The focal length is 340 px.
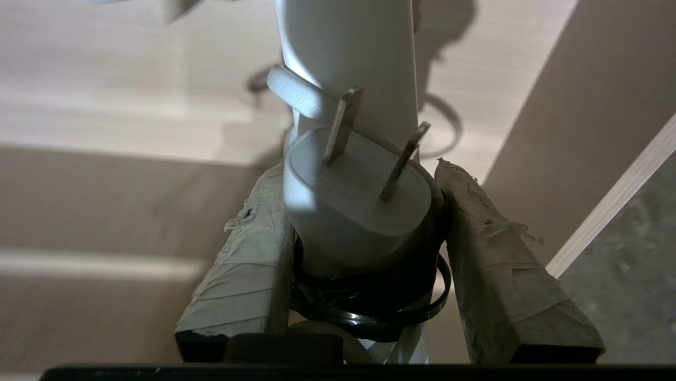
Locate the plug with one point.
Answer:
(354, 201)

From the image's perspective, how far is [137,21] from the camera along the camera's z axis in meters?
0.24

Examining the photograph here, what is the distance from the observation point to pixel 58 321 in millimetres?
222

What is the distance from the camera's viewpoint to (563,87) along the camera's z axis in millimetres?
250

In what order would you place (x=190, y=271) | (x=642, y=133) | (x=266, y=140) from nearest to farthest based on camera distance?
(x=642, y=133), (x=190, y=271), (x=266, y=140)

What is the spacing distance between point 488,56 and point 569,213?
133 millimetres

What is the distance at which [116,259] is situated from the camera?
0.26 m

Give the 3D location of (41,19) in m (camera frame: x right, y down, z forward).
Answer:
(-0.210, -0.121, 0.238)

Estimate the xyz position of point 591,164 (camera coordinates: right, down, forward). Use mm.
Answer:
(166, -18, 223)

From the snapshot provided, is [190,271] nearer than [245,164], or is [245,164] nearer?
[190,271]

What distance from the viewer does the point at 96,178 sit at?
302 millimetres

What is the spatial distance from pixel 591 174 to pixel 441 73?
0.13 meters

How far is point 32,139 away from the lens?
0.30 m

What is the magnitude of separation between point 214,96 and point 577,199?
0.28m

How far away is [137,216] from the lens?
283 mm

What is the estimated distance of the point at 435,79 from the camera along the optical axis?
27.8 centimetres

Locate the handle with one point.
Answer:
(348, 53)

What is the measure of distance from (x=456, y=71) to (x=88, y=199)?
1.061ft

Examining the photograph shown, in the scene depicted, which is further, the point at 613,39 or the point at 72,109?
the point at 72,109
